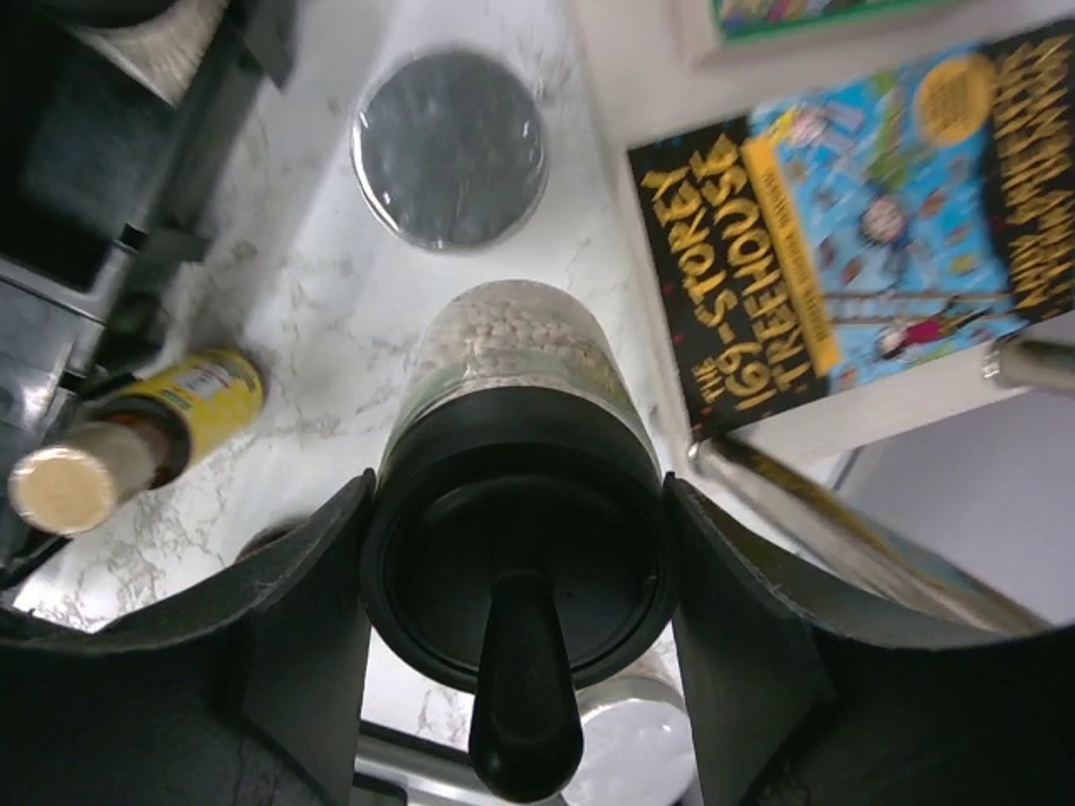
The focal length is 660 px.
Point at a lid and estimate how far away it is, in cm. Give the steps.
Position in the image: (445, 138)
Opposite edges: (418, 57), (481, 245)
Apparent size = √((481 - 418)² + (245 - 57)²) = 198 px
Physical size ≈ 5.4 cm
Distance = focal length · physical size / apparent size = 660 · 5.4 / 198 = 18.0 cm
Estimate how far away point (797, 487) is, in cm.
24.2
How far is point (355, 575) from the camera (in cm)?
11.7
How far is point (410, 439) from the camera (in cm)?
13.0
